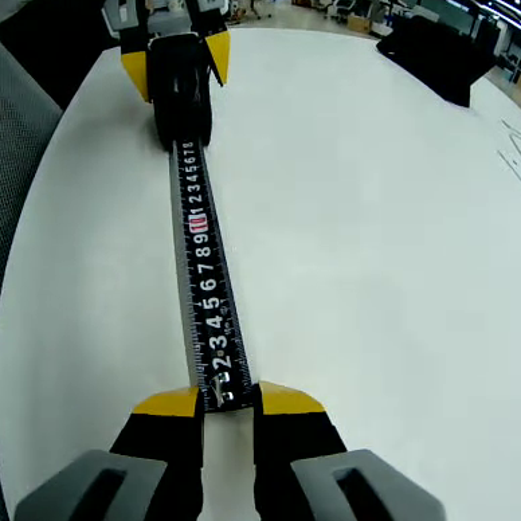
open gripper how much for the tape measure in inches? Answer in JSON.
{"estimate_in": 0.9}

